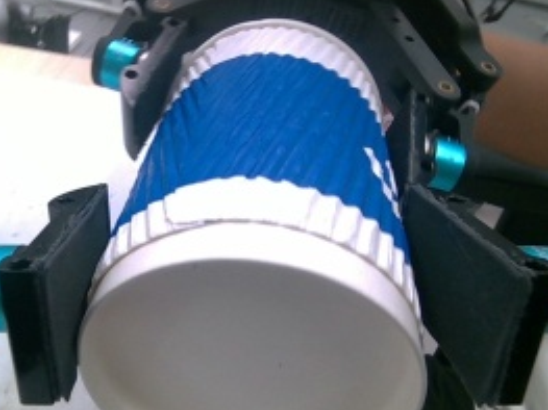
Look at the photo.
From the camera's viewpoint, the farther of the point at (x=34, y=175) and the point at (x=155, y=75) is the point at (x=34, y=175).
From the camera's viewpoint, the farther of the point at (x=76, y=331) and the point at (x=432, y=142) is the point at (x=432, y=142).
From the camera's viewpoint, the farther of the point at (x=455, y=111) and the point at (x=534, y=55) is the point at (x=534, y=55).
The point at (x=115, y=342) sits 0.076 metres from the camera.
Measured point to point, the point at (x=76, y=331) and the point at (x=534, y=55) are 0.342 metres apart.
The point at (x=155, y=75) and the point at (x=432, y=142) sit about 0.083 metres from each other.
